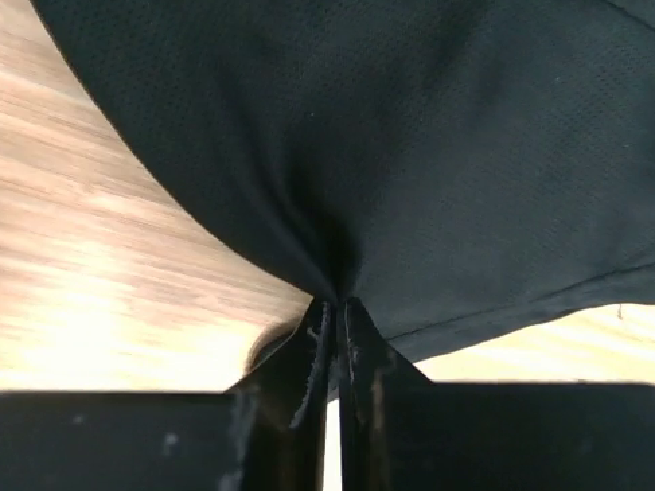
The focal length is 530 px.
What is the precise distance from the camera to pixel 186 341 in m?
0.147

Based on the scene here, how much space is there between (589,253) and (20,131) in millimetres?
155

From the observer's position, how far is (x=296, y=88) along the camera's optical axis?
11.3 centimetres

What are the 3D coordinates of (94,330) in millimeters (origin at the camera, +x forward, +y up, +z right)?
(138, -22, -60)

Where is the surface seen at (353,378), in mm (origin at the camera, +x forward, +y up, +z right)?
(88, -22, 4)

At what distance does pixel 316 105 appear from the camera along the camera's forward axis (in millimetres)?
116

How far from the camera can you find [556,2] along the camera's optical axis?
0.374 feet

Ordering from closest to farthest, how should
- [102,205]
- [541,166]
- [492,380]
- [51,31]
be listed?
1. [51,31]
2. [102,205]
3. [541,166]
4. [492,380]

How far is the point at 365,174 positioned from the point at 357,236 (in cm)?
1.7

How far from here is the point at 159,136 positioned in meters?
0.108

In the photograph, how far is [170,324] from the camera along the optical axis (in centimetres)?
14.3

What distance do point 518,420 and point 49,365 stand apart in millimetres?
139

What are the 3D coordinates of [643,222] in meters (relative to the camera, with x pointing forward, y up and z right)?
(0.159, 0.007, 0.098)

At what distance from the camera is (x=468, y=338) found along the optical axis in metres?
0.175

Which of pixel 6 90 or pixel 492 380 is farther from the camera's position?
pixel 492 380

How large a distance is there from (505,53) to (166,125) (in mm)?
76

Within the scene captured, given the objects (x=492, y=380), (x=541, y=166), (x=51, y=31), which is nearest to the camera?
(x=51, y=31)

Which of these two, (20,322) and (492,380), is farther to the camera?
(492,380)

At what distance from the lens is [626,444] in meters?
0.031

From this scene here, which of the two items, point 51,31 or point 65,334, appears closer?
point 51,31

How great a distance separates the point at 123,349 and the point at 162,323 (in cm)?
1.3

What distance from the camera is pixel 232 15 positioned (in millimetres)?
101

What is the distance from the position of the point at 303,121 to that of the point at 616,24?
0.077 m
